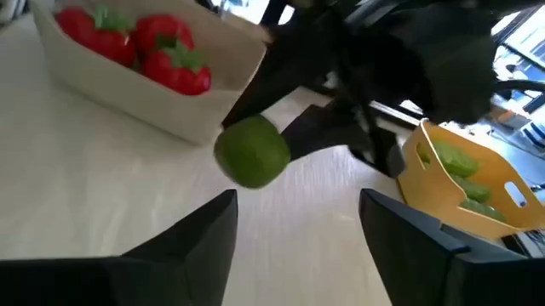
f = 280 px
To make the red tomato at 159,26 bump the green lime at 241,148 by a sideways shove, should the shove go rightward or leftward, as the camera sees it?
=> Rightward.
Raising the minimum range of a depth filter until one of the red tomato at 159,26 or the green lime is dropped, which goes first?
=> The green lime.
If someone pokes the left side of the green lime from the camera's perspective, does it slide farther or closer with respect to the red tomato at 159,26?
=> Farther.
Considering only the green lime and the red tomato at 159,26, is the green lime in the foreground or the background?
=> The foreground.
